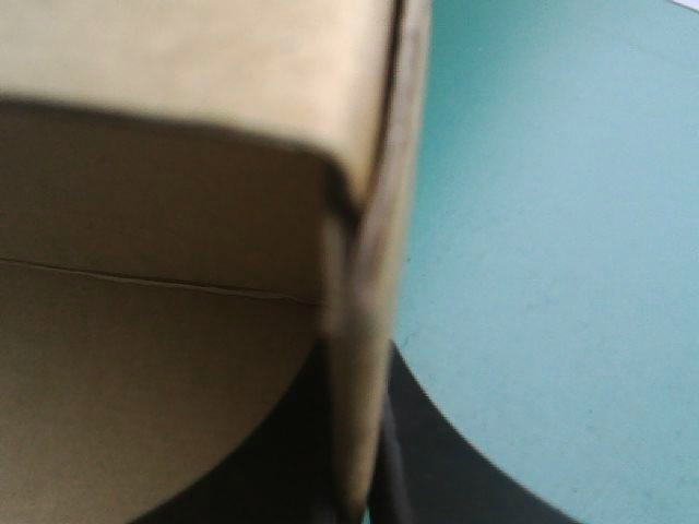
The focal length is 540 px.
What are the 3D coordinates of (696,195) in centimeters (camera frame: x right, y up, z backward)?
(17.1, 2.0, -26.8)

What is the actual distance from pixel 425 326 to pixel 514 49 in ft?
0.60

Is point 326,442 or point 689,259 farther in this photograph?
point 689,259

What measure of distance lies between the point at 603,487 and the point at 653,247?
11.2 cm

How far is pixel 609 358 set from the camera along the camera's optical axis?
0.23 m

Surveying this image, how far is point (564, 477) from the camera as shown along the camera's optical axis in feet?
0.67

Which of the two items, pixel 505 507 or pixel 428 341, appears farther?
pixel 428 341

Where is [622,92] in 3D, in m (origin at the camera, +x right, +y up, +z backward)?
(0.151, 0.080, -0.301)

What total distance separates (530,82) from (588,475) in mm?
202

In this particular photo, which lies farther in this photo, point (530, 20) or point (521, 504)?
point (530, 20)

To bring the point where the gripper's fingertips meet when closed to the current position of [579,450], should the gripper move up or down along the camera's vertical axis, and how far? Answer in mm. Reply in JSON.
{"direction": "down", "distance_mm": 50}

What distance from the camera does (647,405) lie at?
0.712 feet

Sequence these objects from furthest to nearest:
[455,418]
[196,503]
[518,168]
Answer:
1. [518,168]
2. [455,418]
3. [196,503]

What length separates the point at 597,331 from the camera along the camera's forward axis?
23.2 centimetres

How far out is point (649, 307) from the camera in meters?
0.24

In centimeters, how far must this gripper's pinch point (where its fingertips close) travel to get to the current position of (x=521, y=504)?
6.2

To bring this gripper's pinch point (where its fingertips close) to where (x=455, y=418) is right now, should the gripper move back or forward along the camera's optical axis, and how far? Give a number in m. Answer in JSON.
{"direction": "forward", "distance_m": 0.091}

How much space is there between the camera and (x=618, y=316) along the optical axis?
23.6cm

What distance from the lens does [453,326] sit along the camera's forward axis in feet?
0.76

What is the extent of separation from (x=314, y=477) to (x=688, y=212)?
261mm

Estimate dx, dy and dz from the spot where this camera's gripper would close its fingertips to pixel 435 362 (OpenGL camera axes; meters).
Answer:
(0.035, -0.020, -0.102)

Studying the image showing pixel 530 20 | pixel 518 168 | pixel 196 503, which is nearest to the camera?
pixel 196 503

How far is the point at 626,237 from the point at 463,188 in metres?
0.08

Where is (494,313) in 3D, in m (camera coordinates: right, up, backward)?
(0.063, -0.034, -0.235)

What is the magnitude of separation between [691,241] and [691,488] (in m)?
0.11

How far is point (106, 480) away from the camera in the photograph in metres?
0.19

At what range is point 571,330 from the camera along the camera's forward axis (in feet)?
0.76
